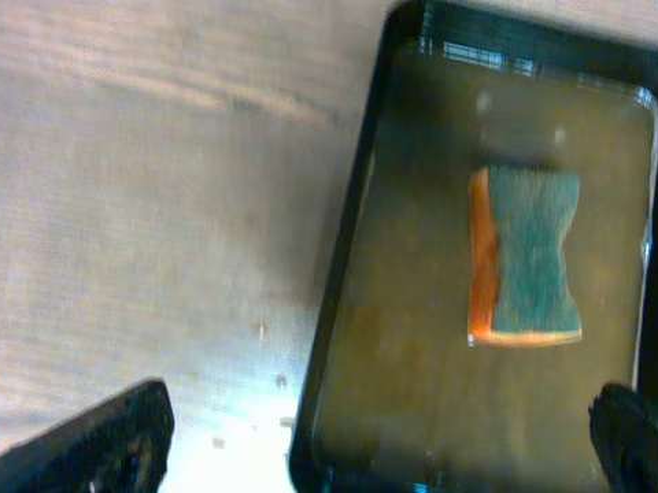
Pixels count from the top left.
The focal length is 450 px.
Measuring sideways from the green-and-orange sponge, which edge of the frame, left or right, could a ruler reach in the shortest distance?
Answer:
right
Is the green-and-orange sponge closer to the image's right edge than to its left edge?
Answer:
yes
